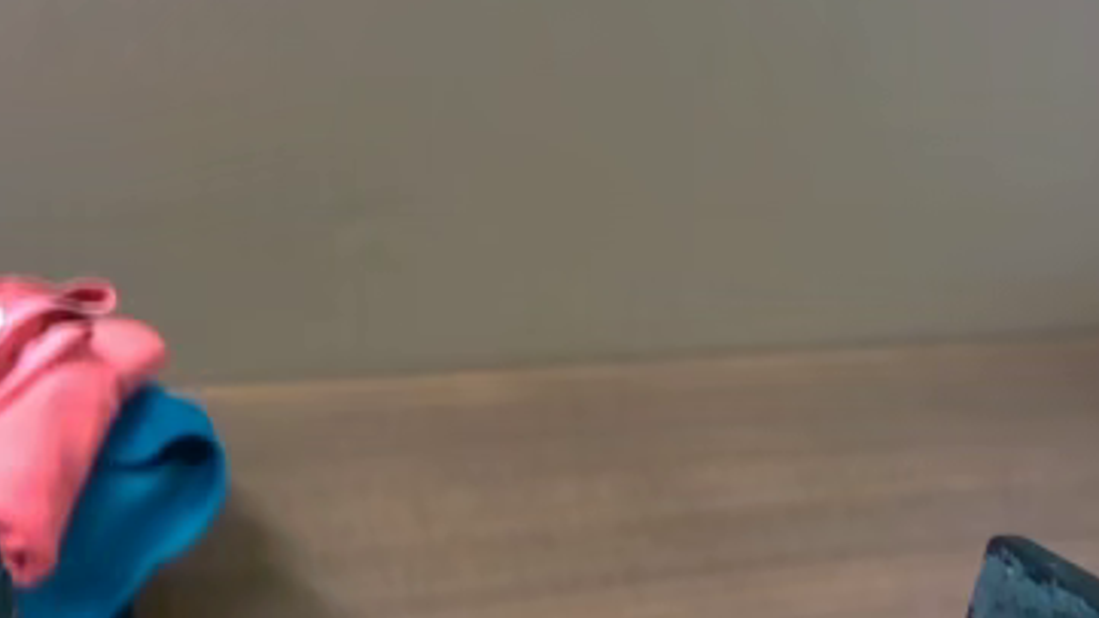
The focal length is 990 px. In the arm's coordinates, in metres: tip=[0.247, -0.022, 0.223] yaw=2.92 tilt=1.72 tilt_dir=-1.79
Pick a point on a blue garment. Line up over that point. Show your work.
Blue garment: at (156, 488)
Going straight down, the gripper lands: below the picture
Offset right in the picture: about -0.124 m
Offset up in the picture: about 0.242 m
Picture right, in the arm's axes = (cos(yaw), sin(yaw)) = (cos(2.92), sin(2.92)) = (-0.976, 0.220)
Picture up, in the arm's axes = (-sin(yaw), cos(yaw)) = (-0.220, -0.976)
Move = offset right * picture right + offset up * picture up = -0.124 * (-0.976, 0.220) + 0.242 * (-0.220, -0.976) = (0.068, -0.263) m
Target = tip + move = (0.247, -0.022) + (0.068, -0.263) = (0.315, -0.285) m
Distance to move = sqrt(0.068^2 + (-0.263)^2) = 0.272 m
Lined up before moving (within 0.02 m)? 0.272 >= 0.02, so no
